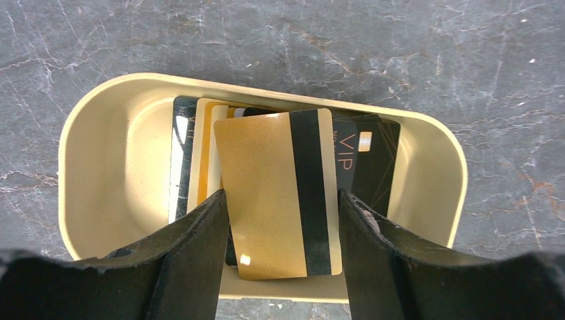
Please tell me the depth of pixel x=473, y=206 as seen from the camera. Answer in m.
0.199
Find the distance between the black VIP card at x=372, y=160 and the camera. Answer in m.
0.162
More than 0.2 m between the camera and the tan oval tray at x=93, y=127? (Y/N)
N.
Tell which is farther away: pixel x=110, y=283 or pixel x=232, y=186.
pixel x=232, y=186
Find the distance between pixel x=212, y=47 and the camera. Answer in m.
0.158
